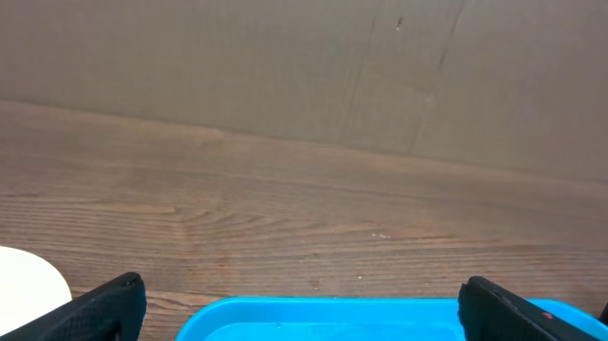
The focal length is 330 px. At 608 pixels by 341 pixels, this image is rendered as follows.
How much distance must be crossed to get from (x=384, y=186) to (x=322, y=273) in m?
0.243

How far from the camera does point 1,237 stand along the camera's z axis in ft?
0.992

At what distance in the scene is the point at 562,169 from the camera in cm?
73.1

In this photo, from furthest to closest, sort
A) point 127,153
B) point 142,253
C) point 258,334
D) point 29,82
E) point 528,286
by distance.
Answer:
point 29,82, point 127,153, point 528,286, point 142,253, point 258,334

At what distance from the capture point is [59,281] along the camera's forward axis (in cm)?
25.5

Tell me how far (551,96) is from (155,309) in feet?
2.534

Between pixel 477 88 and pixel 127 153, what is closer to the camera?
pixel 127 153

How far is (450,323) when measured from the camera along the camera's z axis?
1.009ft

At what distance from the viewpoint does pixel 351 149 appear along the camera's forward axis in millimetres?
645

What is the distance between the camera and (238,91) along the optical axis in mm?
591

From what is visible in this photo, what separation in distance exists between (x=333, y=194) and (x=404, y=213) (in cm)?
10.7

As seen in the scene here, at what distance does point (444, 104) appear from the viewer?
0.637 m

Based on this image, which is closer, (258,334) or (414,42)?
(258,334)

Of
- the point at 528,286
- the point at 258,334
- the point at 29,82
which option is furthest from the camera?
the point at 29,82

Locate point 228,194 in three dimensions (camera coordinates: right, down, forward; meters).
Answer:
(-0.100, 0.032, 0.435)

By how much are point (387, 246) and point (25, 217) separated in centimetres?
39.7

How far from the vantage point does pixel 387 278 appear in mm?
350

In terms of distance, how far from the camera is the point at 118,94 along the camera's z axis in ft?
1.886

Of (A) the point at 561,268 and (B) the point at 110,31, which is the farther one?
(B) the point at 110,31

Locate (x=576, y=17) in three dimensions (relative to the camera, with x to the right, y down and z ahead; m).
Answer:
(0.486, -0.274, 0.582)

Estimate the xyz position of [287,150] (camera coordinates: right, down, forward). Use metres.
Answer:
(-0.029, -0.035, 0.587)

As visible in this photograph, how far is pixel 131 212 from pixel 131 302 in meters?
0.318

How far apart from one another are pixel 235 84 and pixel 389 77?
0.280 meters
